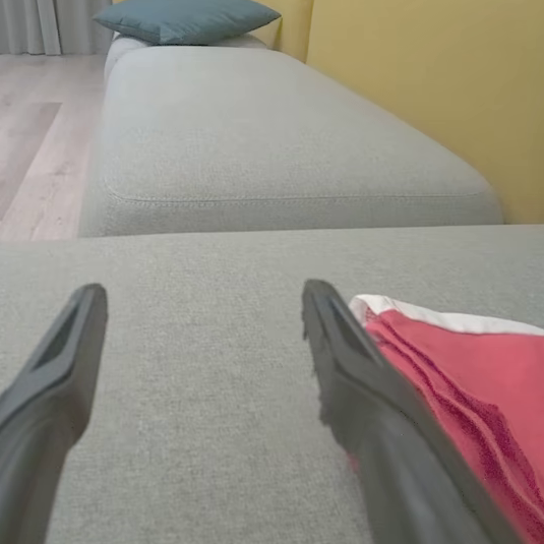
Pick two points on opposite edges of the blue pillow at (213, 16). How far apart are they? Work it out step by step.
True span ≈ 64.3 cm
Endpoints: (96, 16), (280, 16)
Span in the image = 280 - 96 = 184 px
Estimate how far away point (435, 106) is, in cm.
86.1
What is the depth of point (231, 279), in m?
0.36
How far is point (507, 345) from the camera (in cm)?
21.8
